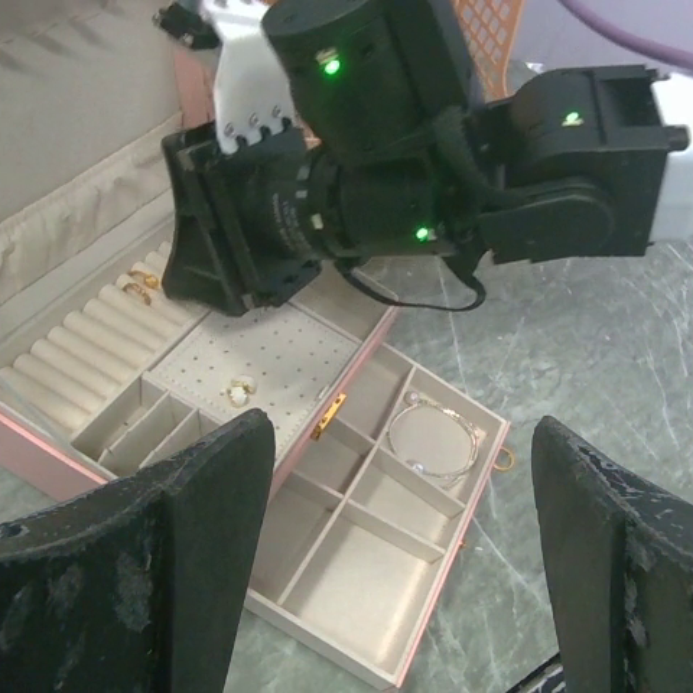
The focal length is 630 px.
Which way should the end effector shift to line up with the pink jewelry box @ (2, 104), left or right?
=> left
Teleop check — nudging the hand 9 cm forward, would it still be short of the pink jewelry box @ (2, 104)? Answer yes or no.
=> Yes.
